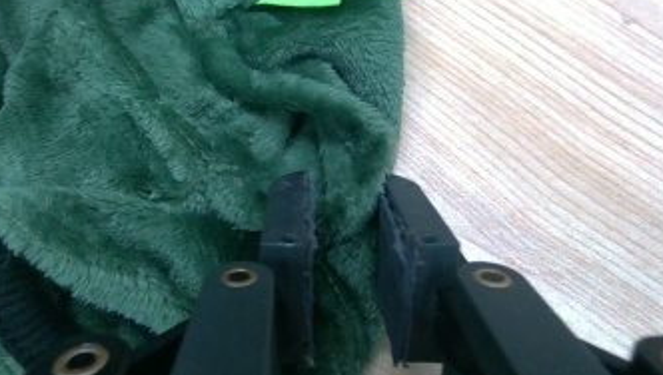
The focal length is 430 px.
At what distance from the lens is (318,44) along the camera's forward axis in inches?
4.10

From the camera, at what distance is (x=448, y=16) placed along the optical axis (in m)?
0.136

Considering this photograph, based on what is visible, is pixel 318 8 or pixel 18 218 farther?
pixel 318 8

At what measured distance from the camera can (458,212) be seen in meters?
0.115

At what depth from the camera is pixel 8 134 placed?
87mm

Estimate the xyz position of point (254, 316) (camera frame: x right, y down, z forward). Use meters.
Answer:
(-0.011, 0.018, 0.060)

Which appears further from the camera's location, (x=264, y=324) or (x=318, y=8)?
(x=318, y=8)

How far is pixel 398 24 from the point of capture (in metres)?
0.105

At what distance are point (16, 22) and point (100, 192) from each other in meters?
0.060

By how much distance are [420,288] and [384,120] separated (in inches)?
1.53

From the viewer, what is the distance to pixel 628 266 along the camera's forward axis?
109mm

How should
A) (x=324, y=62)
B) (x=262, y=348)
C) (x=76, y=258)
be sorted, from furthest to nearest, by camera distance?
(x=324, y=62)
(x=76, y=258)
(x=262, y=348)

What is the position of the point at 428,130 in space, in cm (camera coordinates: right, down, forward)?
(2.7, -1.6, 12.3)

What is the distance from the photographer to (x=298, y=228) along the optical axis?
7.7cm

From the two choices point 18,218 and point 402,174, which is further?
point 402,174

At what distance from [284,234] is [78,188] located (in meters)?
0.044

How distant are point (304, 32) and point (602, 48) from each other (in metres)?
0.089

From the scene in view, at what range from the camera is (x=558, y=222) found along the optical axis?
11.3 centimetres

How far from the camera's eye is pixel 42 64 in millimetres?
97

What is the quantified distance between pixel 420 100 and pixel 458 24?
3.0 centimetres

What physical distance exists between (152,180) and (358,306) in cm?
5.0

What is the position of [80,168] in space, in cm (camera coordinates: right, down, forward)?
(-5.3, -0.4, 8.8)

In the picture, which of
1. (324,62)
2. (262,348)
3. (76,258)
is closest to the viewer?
(262,348)
